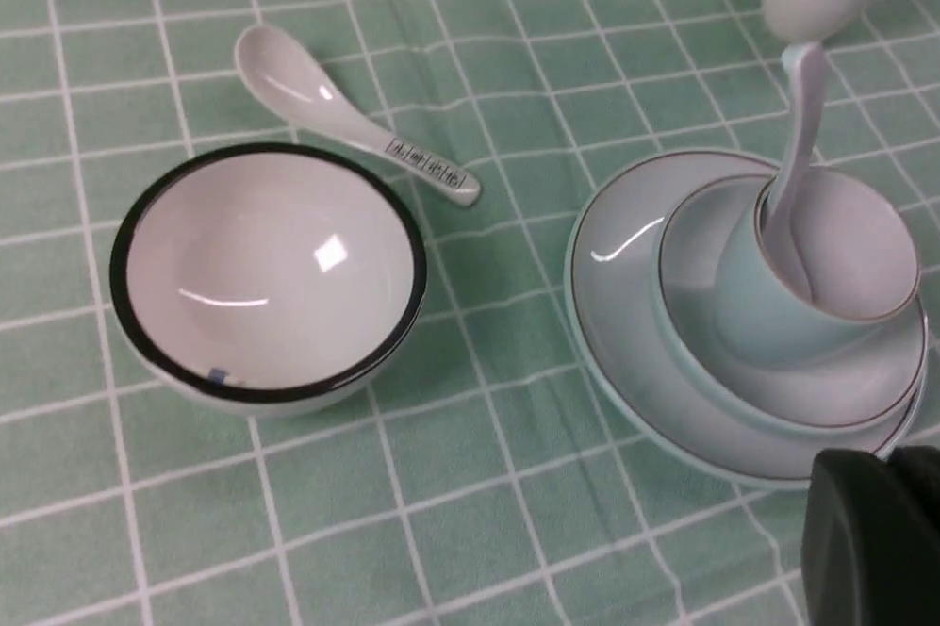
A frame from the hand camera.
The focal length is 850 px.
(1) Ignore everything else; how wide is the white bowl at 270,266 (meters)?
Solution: 0.112
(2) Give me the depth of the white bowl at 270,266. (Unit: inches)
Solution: 13.7
